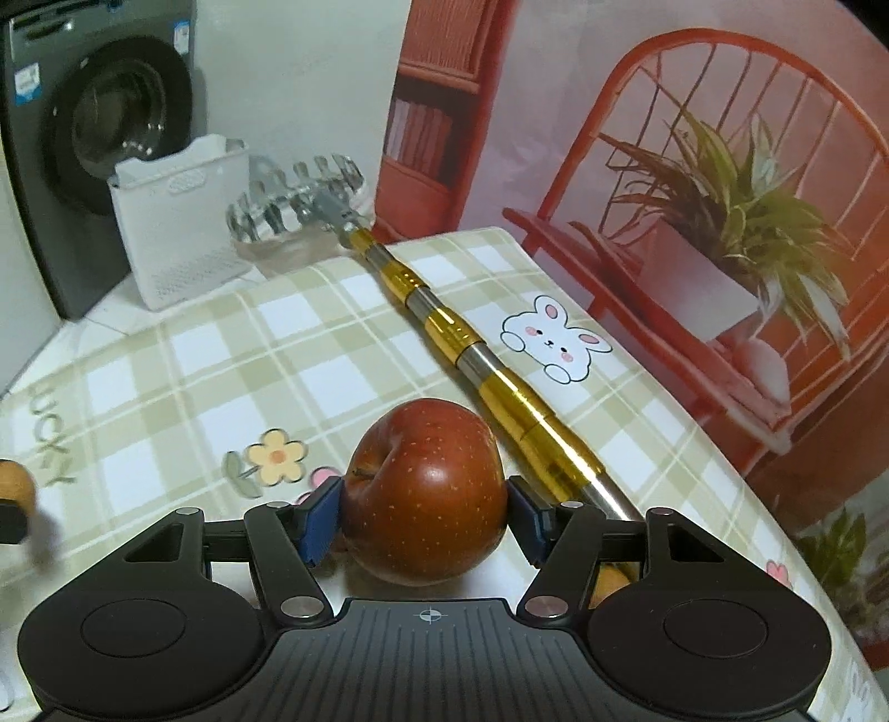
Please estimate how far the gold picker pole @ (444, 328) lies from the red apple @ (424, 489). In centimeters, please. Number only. 15.8
